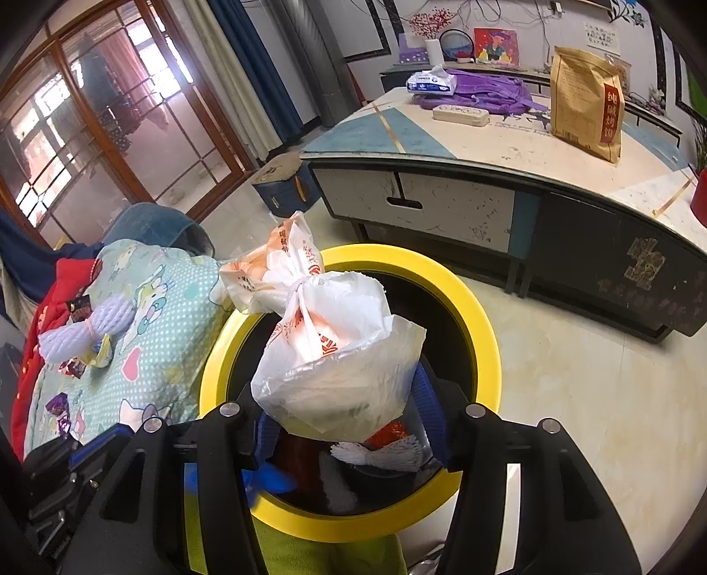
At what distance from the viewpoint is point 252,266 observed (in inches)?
6.98

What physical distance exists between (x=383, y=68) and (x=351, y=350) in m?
2.415

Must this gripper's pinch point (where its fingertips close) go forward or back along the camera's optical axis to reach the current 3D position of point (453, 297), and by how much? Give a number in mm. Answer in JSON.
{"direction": "forward", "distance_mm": 83}

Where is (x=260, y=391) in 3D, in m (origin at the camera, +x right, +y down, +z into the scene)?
(-0.029, 0.032, 0.079)

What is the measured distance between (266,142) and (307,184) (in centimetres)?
92.9

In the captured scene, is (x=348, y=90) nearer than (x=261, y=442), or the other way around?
(x=261, y=442)

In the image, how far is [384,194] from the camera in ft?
2.308

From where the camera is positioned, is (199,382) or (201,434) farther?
(199,382)

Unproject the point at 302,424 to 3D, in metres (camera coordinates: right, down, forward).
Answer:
(-0.016, 0.045, 0.081)

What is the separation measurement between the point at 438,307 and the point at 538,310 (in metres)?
0.632

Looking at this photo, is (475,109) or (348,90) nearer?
(475,109)

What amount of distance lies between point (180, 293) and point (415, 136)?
2.069 ft

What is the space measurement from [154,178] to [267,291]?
6.770 feet

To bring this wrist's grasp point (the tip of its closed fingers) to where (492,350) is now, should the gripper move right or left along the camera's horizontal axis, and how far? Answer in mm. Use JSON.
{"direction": "right", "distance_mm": 99}

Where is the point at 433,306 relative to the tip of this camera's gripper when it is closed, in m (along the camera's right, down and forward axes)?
(0.075, -0.021, 0.114)

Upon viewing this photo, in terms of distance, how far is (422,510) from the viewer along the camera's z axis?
0.124m

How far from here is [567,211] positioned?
0.392 meters

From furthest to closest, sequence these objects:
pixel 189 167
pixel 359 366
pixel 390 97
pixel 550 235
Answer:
1. pixel 189 167
2. pixel 390 97
3. pixel 550 235
4. pixel 359 366

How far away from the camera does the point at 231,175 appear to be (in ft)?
6.391

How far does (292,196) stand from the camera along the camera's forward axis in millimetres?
1223

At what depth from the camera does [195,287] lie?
248mm

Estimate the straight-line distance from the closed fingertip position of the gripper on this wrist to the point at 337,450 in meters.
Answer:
0.315

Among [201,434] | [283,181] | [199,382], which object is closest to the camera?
[201,434]

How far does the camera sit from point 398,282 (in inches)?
10.50

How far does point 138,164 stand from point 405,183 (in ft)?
6.191

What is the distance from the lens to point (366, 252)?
27.2 centimetres

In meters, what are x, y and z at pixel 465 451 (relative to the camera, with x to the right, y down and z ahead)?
(0.031, 0.044, 0.060)
